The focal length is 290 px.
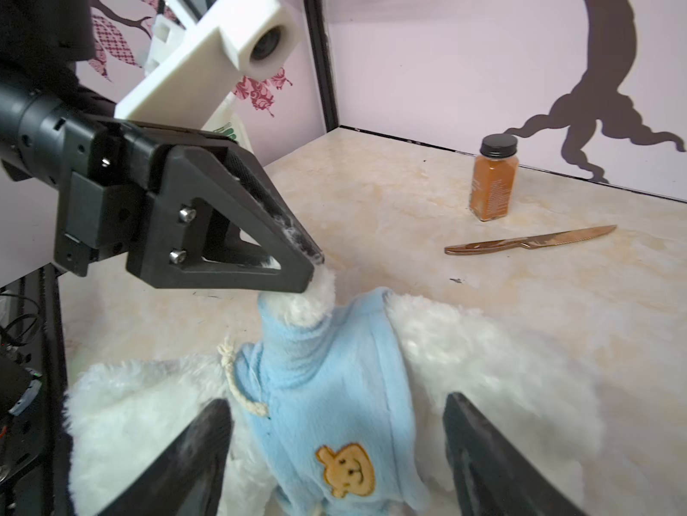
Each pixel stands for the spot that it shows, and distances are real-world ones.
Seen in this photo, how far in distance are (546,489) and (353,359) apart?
0.11 metres

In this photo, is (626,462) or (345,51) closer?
(626,462)

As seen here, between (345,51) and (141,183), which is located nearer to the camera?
(141,183)

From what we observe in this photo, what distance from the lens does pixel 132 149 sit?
11.7 cm

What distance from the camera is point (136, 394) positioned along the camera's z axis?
187 millimetres

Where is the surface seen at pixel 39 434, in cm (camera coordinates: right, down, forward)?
(-31.2, 16.9, 29.5)

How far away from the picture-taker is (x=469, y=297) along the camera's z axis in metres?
0.34

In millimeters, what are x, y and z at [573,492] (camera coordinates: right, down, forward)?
(127, 121, 169)

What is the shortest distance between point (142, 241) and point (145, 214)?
0.01 metres

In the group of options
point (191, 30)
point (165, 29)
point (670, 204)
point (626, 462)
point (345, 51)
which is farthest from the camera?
point (345, 51)

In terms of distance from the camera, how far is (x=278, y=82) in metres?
0.71

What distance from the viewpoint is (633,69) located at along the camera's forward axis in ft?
1.32

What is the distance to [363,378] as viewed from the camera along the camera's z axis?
0.16 metres

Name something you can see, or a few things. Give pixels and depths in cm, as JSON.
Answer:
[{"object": "light blue shirt", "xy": [337, 366], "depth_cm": 16.7}, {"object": "orange spice jar", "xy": [494, 183], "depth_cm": 39.0}, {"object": "copper knife", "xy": [528, 241], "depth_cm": 38.5}]

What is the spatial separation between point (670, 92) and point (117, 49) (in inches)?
33.95

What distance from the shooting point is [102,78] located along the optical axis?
0.49 metres

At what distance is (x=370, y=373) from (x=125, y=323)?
0.40 m

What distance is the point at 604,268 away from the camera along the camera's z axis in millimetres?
343
